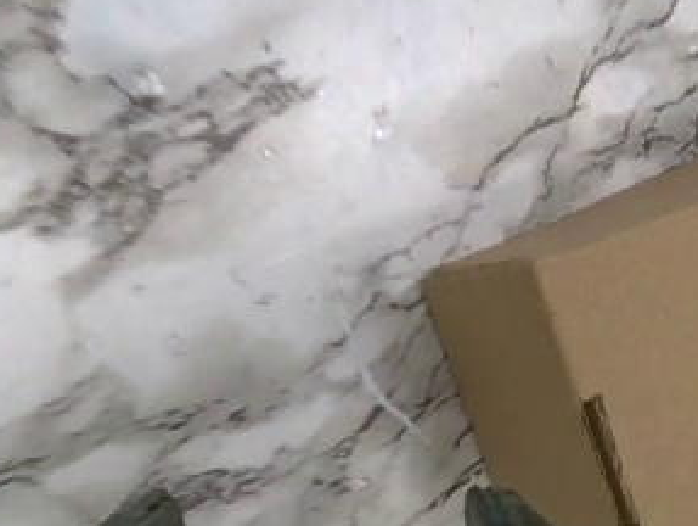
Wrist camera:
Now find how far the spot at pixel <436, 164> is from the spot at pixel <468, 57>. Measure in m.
0.028 m
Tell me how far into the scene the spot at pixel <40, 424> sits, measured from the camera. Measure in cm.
20.1 cm
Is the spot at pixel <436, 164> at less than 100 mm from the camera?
No
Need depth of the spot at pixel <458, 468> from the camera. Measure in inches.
9.1 in
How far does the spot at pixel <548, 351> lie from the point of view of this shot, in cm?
18.7 cm
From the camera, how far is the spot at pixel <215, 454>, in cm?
21.2 cm
